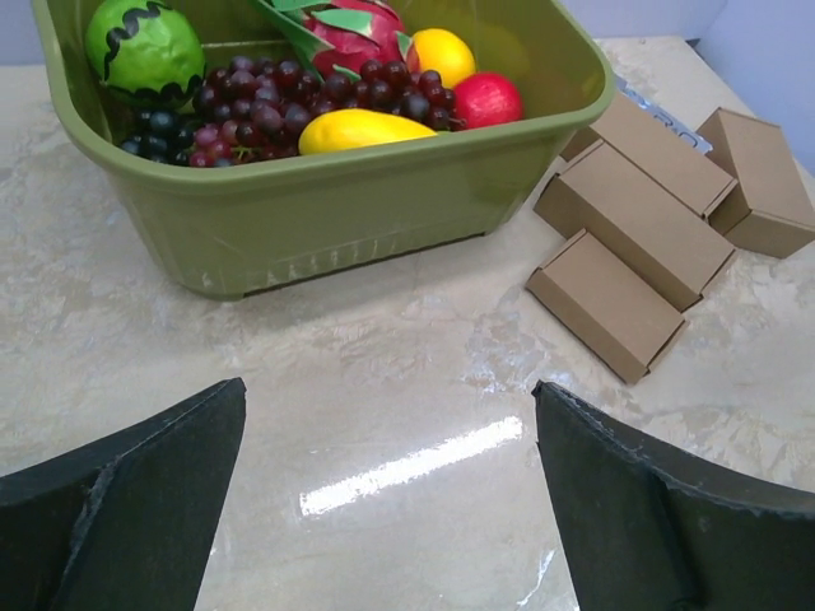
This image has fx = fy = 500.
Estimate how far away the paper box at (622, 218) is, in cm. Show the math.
Physical span ≈ 17.4 cm
Endpoints: (563, 172), (708, 286)
Span in the image = √((708 - 563)² + (286 - 172)²) = 184 px
Distance = focal length × physical span / span in the image = 500 × 17.4 / 184 = 47.3 cm
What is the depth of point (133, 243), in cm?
40.8
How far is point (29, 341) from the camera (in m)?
0.35
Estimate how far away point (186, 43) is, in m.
0.37
